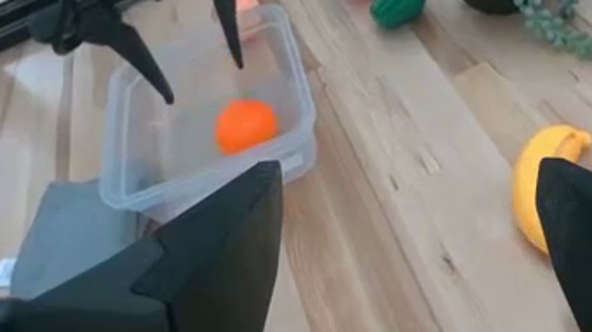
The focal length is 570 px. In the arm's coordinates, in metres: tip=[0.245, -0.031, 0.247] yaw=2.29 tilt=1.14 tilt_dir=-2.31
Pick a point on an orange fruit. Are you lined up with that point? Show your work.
Orange fruit: at (248, 122)
Where the gripper would land if lowered straight down: below the image
Error right in the image ≈ -0.159 m
Error up in the image ≈ 0.233 m
Image right, in the arm's axes = (cos(yaw), sin(yaw)) = (cos(2.29), sin(2.29)) = (-0.659, 0.752)
Image up, in the arm's axes = (-sin(yaw), cos(yaw)) = (-0.752, -0.659)
Move = error right × image right + error up × image up = -0.159 × (-0.659, 0.752) + 0.233 × (-0.752, -0.659) = (-0.070, -0.273) m
Goal = tip + move = (0.245, -0.031) + (-0.070, -0.273) = (0.175, -0.304) m
Distance to move = √((-0.070)² + (-0.273)²) = 0.282 m
Lined up (within 0.02 m)? 0.282 ≥ 0.02, so no
